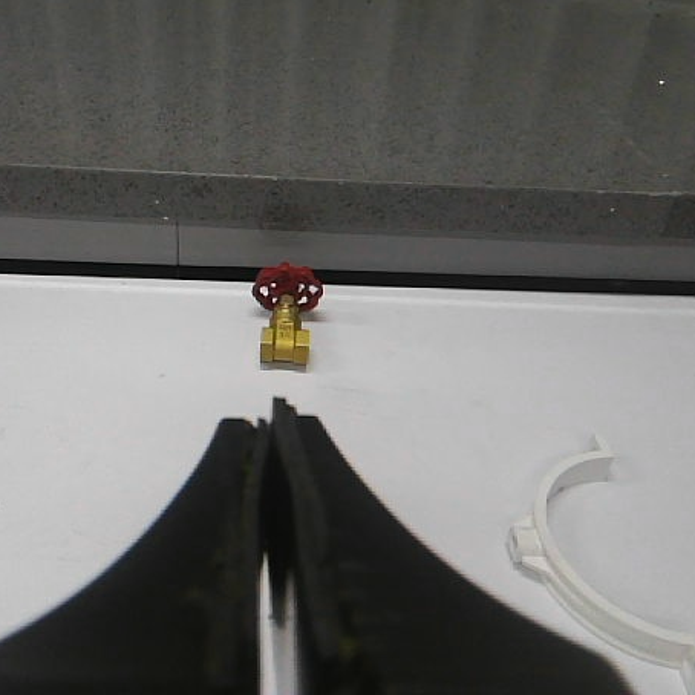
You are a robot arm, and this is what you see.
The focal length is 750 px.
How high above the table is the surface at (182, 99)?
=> roughly 9.4 cm
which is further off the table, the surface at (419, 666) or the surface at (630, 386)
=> the surface at (419, 666)
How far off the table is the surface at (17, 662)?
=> roughly 29.2 cm
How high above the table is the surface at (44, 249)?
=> roughly 2.0 cm
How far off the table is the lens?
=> roughly 34.9 cm
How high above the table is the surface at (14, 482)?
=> roughly 0.0 cm
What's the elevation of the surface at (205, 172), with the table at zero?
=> roughly 9.6 cm
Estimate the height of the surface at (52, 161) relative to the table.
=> roughly 9.6 cm
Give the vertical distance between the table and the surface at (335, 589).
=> roughly 28.5 cm
